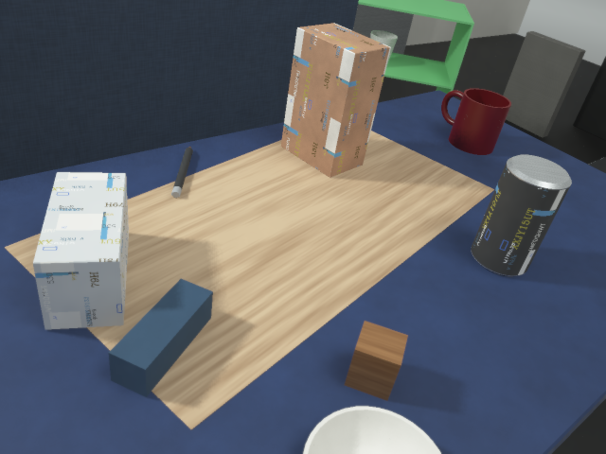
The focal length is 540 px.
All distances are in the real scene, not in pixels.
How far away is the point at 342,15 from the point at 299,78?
0.541m

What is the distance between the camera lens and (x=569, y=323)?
556mm

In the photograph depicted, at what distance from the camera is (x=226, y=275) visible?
0.536 metres

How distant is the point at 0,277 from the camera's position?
490 millimetres

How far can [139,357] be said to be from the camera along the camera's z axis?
1.318ft

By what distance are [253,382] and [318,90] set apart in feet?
1.284

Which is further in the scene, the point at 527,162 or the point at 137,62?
the point at 137,62

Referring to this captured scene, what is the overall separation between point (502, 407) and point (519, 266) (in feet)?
0.613

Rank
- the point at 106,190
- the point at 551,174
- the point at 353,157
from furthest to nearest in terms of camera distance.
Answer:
the point at 353,157
the point at 551,174
the point at 106,190

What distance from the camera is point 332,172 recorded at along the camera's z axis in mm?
720

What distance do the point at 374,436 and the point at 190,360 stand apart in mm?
158

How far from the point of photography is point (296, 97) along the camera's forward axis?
717mm

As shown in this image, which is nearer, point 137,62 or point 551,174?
point 551,174

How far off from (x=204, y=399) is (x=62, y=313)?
13.7 centimetres

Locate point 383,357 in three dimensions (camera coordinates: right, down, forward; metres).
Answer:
(0.063, 0.101, 0.422)

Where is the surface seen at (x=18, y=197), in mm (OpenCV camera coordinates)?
(-309, -32, 590)

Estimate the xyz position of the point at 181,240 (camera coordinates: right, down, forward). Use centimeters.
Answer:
(-12.8, 1.4, 57.0)

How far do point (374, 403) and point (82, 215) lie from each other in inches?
11.41

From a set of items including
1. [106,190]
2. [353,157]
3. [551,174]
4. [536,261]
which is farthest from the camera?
[353,157]

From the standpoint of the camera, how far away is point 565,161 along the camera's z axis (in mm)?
879

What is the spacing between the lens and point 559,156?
89.0cm

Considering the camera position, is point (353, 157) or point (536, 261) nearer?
point (536, 261)

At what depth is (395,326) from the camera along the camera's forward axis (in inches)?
20.24
